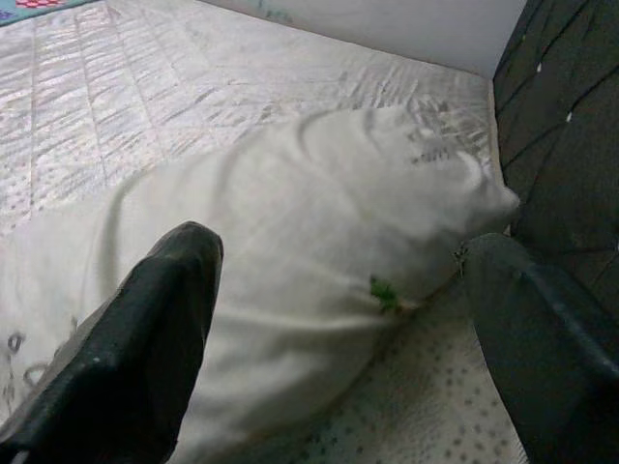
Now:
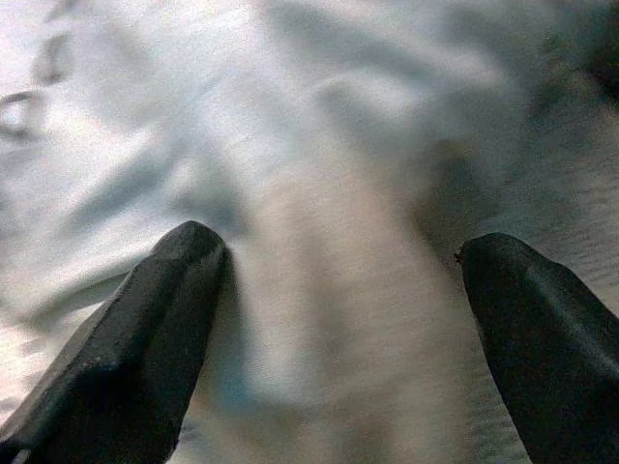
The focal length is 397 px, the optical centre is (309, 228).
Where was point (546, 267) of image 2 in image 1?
on the gripper
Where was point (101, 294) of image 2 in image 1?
out of view
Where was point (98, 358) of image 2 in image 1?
on the gripper
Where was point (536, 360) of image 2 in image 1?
on the gripper
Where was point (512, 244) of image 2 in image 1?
on the gripper
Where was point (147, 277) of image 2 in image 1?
on the gripper
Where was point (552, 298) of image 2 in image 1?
on the gripper
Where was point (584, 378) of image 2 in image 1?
on the gripper
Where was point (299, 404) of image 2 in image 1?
out of view
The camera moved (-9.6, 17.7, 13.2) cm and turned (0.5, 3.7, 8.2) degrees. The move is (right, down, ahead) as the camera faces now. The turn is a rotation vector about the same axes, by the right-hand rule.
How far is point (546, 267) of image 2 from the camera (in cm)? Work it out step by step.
In image 1: it moves with the camera, so can't triangulate
Depth by eye ≈ 7.6 cm
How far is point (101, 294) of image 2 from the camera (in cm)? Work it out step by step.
In image 1: out of view, so can't triangulate
Depth by eye ≈ 10.9 cm
